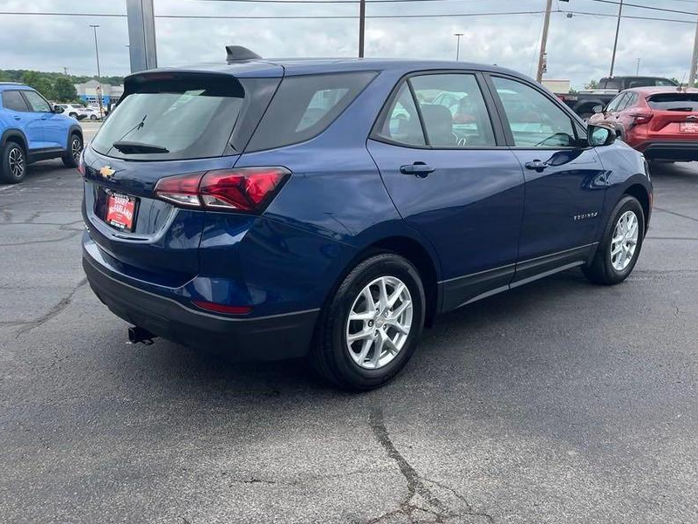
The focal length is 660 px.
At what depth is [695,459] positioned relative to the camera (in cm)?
292

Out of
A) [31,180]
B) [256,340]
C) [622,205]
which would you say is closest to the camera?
[256,340]

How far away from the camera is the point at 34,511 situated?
8.12 ft

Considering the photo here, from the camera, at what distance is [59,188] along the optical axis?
10833mm

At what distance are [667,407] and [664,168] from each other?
40.3 ft

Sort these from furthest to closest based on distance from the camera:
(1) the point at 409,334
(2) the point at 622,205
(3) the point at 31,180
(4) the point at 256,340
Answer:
(3) the point at 31,180 → (2) the point at 622,205 → (1) the point at 409,334 → (4) the point at 256,340

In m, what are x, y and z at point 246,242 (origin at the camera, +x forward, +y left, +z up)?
(2.83, 0.44, 0.08)

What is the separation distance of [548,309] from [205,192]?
3.03 metres

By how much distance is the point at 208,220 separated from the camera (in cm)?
285

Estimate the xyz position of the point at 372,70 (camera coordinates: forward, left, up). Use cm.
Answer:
(353, -13, 103)

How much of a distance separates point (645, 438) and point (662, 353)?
120 cm

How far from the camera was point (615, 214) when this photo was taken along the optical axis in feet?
17.1

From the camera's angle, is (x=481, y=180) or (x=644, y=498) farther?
(x=481, y=180)

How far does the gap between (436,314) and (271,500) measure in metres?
1.64

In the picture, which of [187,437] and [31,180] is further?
[31,180]

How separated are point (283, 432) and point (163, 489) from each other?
638mm

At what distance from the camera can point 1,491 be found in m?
2.60

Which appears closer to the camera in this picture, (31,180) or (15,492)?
(15,492)

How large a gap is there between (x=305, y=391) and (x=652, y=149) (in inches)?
389

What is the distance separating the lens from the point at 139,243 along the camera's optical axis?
307 cm

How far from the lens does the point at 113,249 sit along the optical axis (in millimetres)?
3288

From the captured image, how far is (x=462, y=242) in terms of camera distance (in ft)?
12.5

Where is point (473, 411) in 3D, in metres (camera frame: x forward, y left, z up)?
(3.33, -0.63, -0.75)
